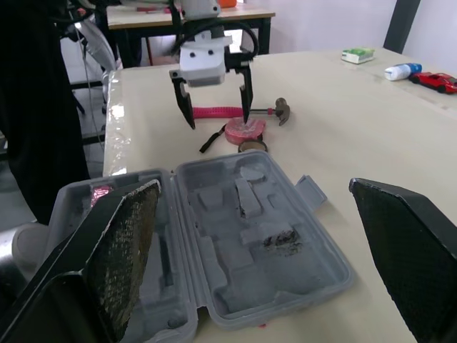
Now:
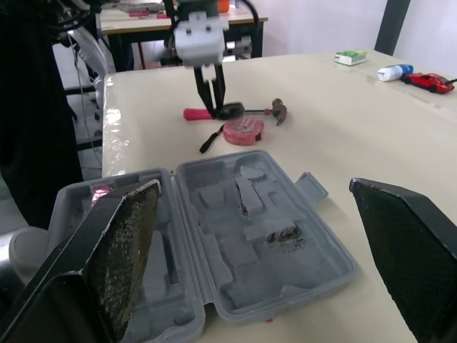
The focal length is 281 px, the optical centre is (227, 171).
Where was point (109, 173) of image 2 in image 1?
[110, 171]
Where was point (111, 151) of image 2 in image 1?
[112, 149]
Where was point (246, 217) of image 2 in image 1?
[244, 220]
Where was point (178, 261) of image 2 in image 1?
[174, 263]
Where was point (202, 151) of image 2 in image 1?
[202, 151]
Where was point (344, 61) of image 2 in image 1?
[351, 59]
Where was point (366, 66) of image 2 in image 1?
[374, 65]
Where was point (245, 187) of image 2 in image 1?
[244, 189]
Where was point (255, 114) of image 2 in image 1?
[257, 114]
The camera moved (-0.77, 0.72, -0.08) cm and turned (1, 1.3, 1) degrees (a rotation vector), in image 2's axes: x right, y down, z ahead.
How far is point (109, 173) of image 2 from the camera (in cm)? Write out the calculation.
Match in image 1: (110, 171)
Lens distortion: small
With the camera's turn undone = (110, 171) rotated by (-1, -1.3, -1) degrees = (102, 178)
Shift in x = 102 - 109 = -7 px, too small to triangulate
Estimated depth: about 36.1 cm
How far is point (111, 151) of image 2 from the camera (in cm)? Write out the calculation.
Match in image 1: (112, 149)
Lens distortion: small
With the camera's turn undone = (112, 149) rotated by (-1, -1.3, -1) degrees = (104, 156)
Shift in x = 104 - 111 = -7 px, too small to triangulate
Estimated depth: about 40.6 cm
